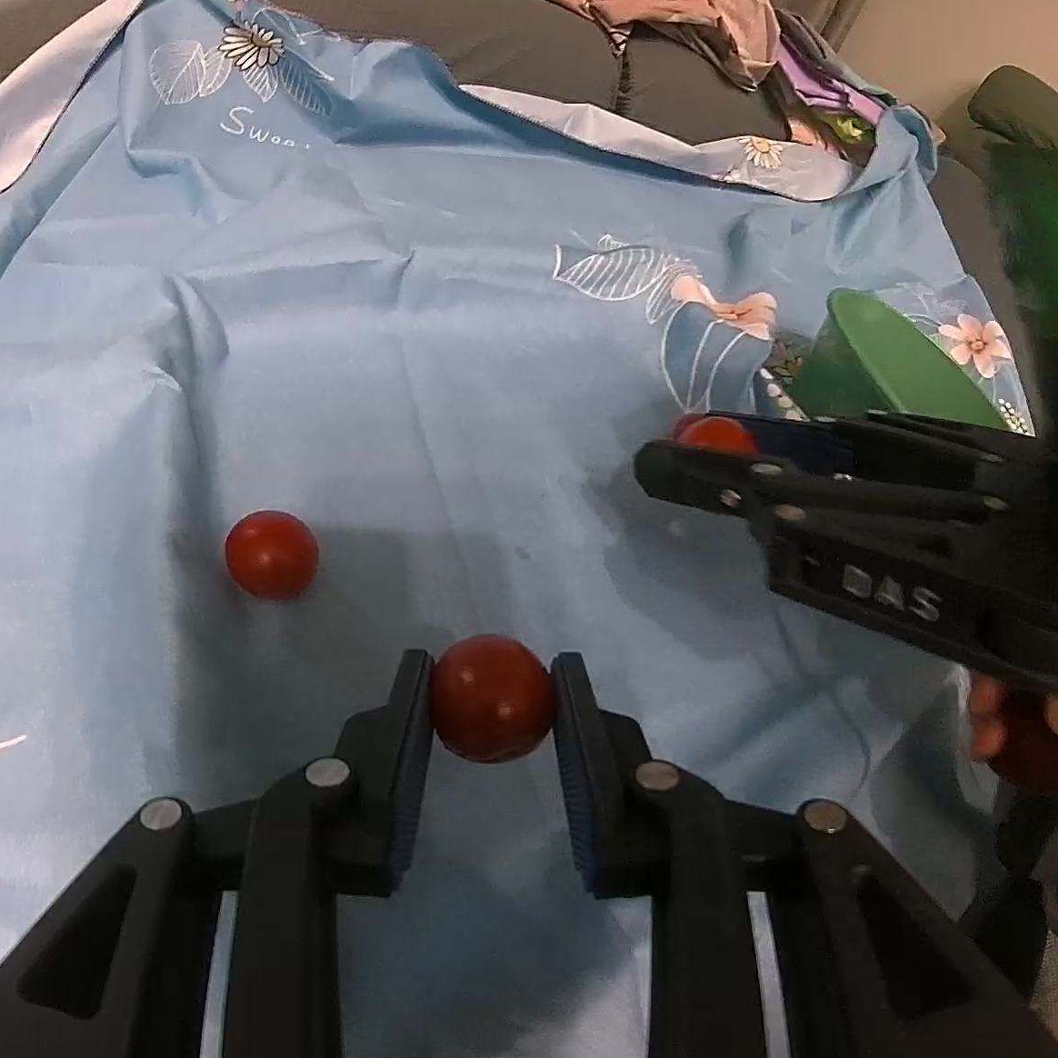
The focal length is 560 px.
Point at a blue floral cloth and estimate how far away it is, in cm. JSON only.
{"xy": [408, 342], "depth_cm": 24.7}
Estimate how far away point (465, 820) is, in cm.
14.1
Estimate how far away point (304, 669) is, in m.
0.154
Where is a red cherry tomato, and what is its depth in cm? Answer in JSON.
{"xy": [493, 699], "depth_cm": 10.5}
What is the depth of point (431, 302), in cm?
25.4
